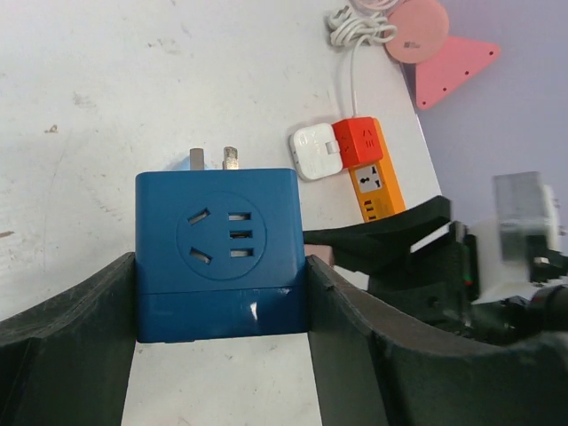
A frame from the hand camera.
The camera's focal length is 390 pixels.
In reality, the blue cubic plastic socket is 5.7 cm wide.
